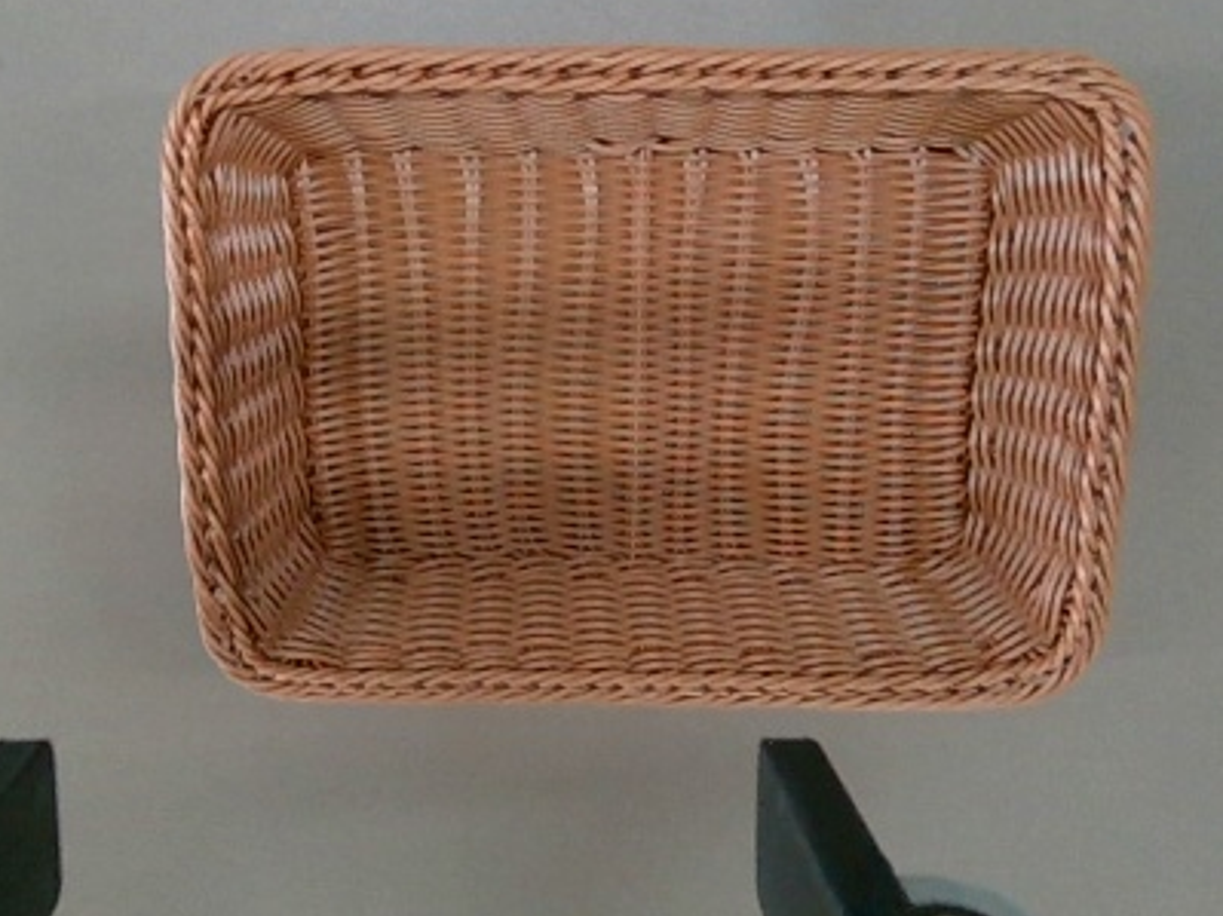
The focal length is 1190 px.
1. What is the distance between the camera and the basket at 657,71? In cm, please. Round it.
40
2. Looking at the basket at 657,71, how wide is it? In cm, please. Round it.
24
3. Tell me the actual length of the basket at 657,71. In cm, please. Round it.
34
